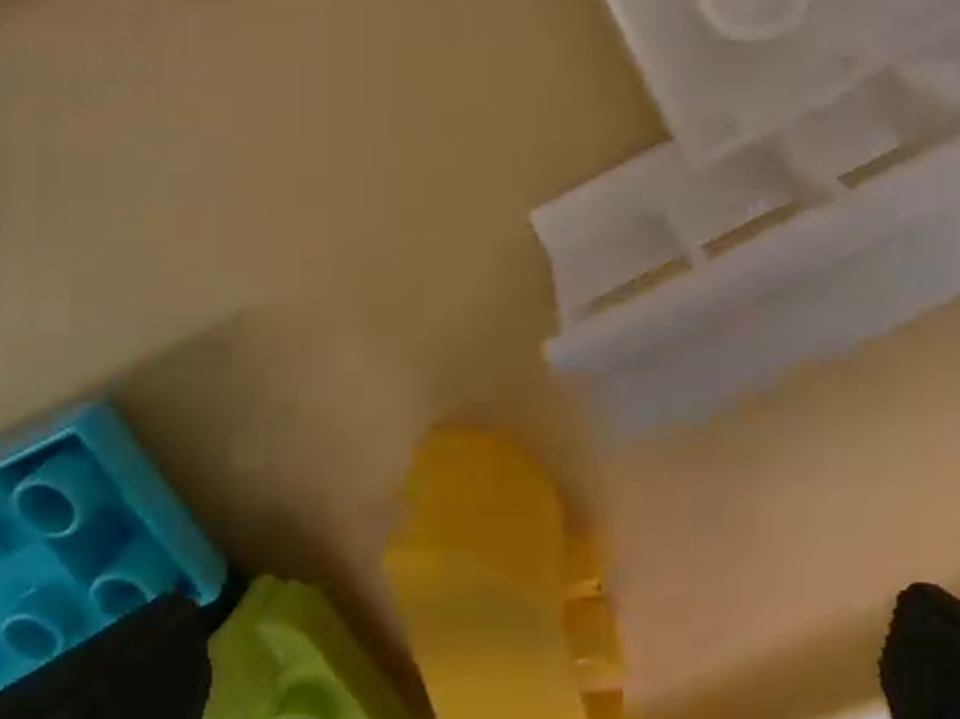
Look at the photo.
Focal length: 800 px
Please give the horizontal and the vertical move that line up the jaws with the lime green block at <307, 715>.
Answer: 3.6 centimeters left and 2.9 centimeters down, roughly.
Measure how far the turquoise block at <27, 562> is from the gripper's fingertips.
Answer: Looks like 7.7 centimeters.
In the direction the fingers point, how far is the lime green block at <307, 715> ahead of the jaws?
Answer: Looks like 1.2 centimeters.
